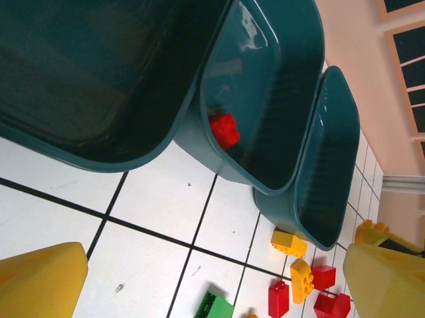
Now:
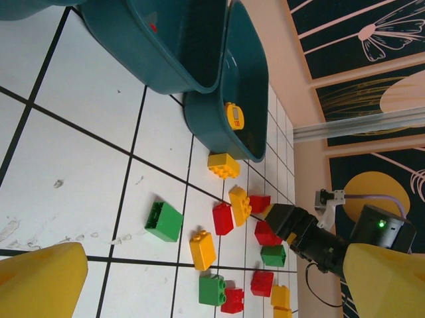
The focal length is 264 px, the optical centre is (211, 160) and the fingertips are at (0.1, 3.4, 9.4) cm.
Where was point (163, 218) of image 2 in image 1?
[214, 312]
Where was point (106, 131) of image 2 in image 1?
[170, 227]
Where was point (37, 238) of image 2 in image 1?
out of view
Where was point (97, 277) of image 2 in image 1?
out of view
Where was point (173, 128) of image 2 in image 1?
[239, 210]
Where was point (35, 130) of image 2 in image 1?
[106, 241]
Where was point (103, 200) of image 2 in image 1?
[157, 297]
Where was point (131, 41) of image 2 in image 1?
[201, 147]
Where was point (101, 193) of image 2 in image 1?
[156, 291]
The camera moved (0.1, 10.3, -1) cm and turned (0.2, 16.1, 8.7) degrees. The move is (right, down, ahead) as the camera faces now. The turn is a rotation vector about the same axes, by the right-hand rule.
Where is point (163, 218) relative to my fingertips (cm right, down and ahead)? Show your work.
In image 1: (214, 312)
Lens distortion: small
With the camera's turn undone = (214, 312) rotated by (-0.2, -16.1, -8.7) degrees = (163, 320)
Shift in y = 320 − 218 = 102 px
Pixels from centre = 320 − 160 = 160 px
Depth = (focal length × move down − pixels from centre × move ahead) ÷ shift = (264 × 10.3 − 160 × (-1)) ÷ 102 = (2719.2 − (-160)) ÷ 102 = 2879.2 ÷ 102 = 28.2 cm
Right of the camera = (x − centre x) × depth ÷ focal length = (163 − 211) × 28.2 ÷ 264 = -5.1 cm
Down from the camera = (y − centre y) × depth ÷ focal length = (218 − 160) × 28.2 ÷ 264 = 6.2 cm
From the fingertips = (right, down, depth) − fingertips = (-5.1, 6.2, 28.2) − (0.1, 3.4, 9.4) = (-5.2, 2.8, 18.8) cm
Between the fingers? no
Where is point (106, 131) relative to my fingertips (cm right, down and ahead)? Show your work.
In image 1: (170, 227)
Lens distortion: small
With the camera's turn undone = (170, 227) rotated by (-0.2, -16.1, -8.7) degrees = (101, 245)
Shift in y = 245 − 131 = 114 px
Pixels from centre = 245 − 160 = 85 px
Depth = (focal length × move down − pixels from centre × move ahead) ÷ shift = (264 × 10.3 − 85 × (-1)) ÷ 114 = (2719.2 − (-85)) ÷ 114 = 2804.2 ÷ 114 = 24.6 cm
Right of the camera = (x − centre x) × depth ÷ focal length = (106 − 211) × 24.6 ÷ 264 = -9.8 cm
Down from the camera = (y − centre y) × depth ÷ focal length = (131 − 160) × 24.6 ÷ 264 = -2.7 cm
From the fingertips = (right, down, depth) − fingertips = (-9.8, -2.7, 24.6) − (0.1, 3.4, 9.4) = (-9.9, -6.1, 15.2) cm
Between the fingers? no
